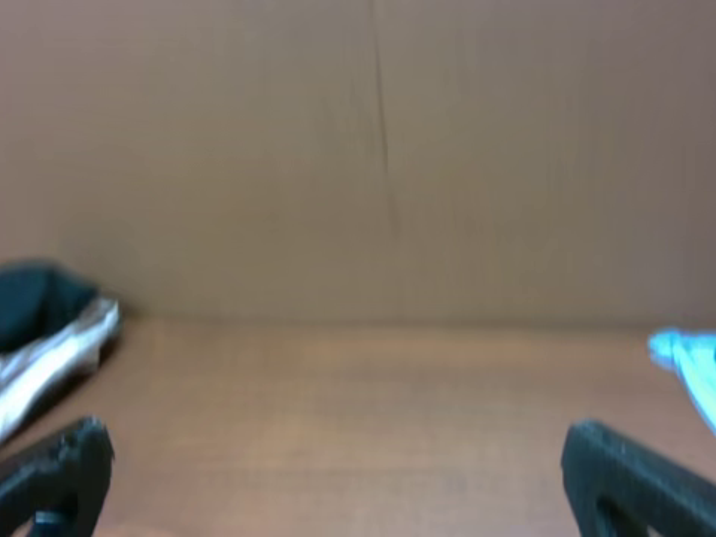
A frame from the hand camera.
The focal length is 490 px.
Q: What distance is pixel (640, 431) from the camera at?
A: Looks like 53.3 centimeters.
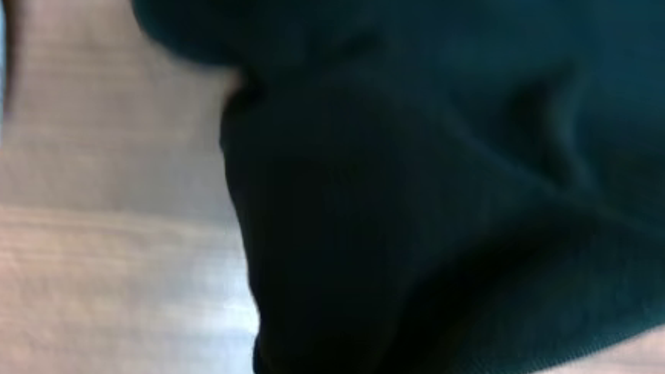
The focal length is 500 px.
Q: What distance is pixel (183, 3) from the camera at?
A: Looks like 21.3 centimeters.
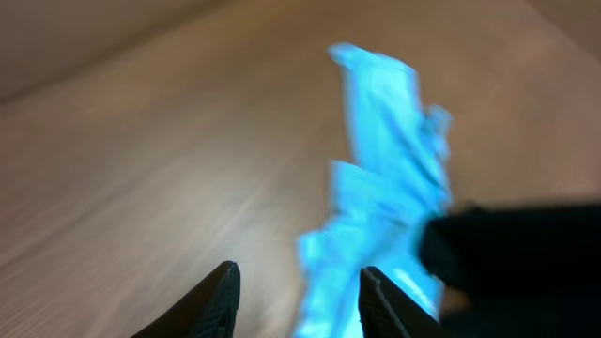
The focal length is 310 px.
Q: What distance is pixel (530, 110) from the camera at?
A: Looks like 54.3 centimeters.
